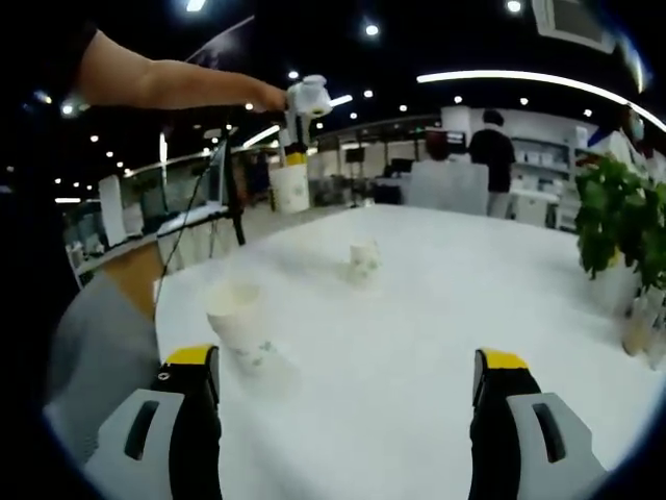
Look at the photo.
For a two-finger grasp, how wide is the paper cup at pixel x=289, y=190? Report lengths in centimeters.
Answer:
The paper cup at pixel x=289, y=190: about 5.9 centimetres.
